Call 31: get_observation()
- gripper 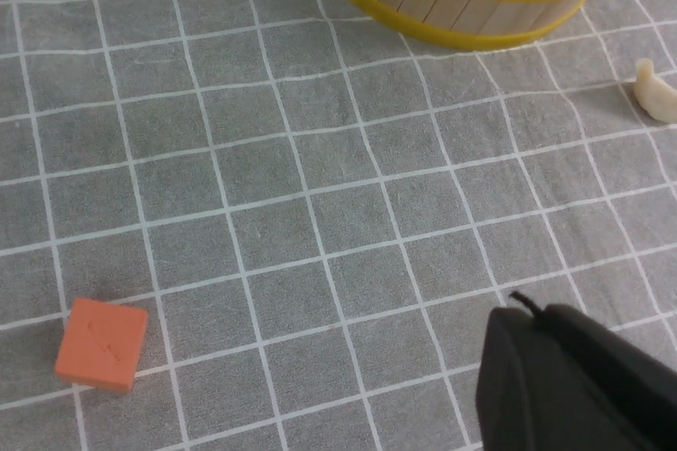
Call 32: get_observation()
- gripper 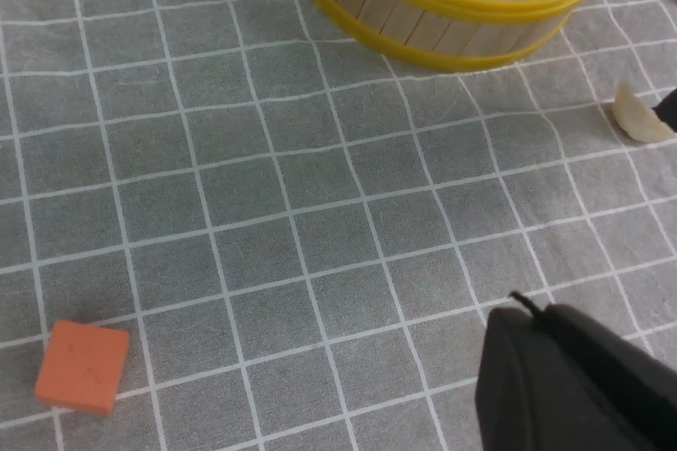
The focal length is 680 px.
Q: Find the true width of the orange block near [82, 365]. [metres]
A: 0.037 meters
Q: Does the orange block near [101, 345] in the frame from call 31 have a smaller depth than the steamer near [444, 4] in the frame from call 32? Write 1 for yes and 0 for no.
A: 1
